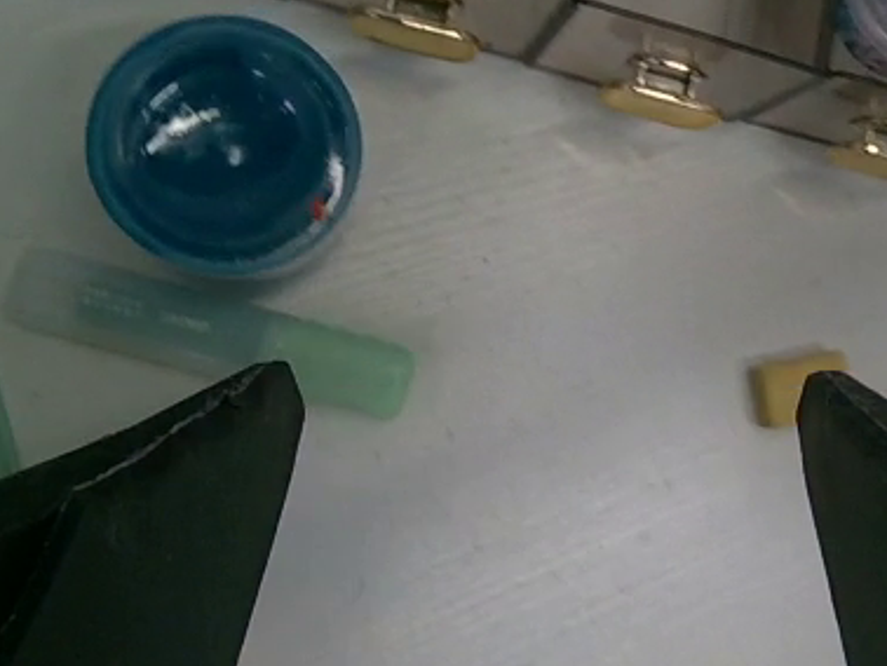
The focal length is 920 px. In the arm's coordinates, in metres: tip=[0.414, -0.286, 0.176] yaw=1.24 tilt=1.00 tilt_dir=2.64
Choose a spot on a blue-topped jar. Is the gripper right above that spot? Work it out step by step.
Blue-topped jar: pixel (224, 141)
Going straight down, the gripper lands at: (443, 378)
Error right in the picture ≈ -0.060 m
Error up in the picture ≈ 0.058 m
Picture right, in the arm's axes = (cos(yaw), sin(yaw)) = (cos(1.24), sin(1.24)) = (0.325, 0.946)
Picture up, in the arm's axes = (-sin(yaw), cos(yaw)) = (-0.946, 0.325)
Move = error right × picture right + error up × picture up = -0.060 × (0.325, 0.946) + 0.058 × (-0.946, 0.325) = (-0.074, -0.038) m
Goal = tip + move = (0.414, -0.286) + (-0.074, -0.038) = (0.340, -0.324) m
Distance to move = √((-0.074)² + (-0.038)²) = 0.083 m
Lined up (within 0.02 m)? 0.083 ≥ 0.02, so no
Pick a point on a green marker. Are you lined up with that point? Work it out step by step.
Green marker: pixel (210, 329)
Going straight down, the gripper lands at: (443, 378)
Error right in the picture ≈ -0.070 m
Error up in the picture ≈ 0.015 m
Picture right, in the arm's axes = (cos(yaw), sin(yaw)) = (cos(1.24), sin(1.24)) = (0.325, 0.946)
Picture up, in the arm's axes = (-sin(yaw), cos(yaw)) = (-0.946, 0.325)
Move = error right × picture right + error up × picture up = -0.070 × (0.325, 0.946) + 0.015 × (-0.946, 0.325) = (-0.037, -0.061) m
Goal = tip + move = (0.414, -0.286) + (-0.037, -0.061) = (0.377, -0.347) m
Distance to move = √((-0.037)² + (-0.061)²) = 0.071 m
Lined up (within 0.02 m)? 0.071 ≥ 0.02, so no
